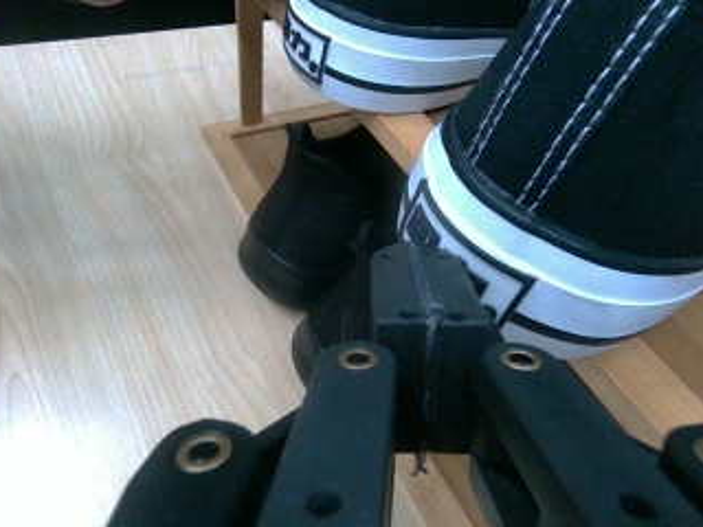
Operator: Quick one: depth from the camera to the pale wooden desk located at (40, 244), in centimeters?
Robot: ~34.5 cm
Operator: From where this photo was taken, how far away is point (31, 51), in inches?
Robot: ~18.9 in
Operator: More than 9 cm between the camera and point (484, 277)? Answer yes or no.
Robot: yes
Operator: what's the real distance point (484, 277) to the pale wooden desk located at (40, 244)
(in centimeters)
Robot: ~33.6 cm
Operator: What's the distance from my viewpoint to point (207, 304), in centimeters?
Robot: ~33.8 cm
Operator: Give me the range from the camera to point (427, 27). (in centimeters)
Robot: ~16.2 cm
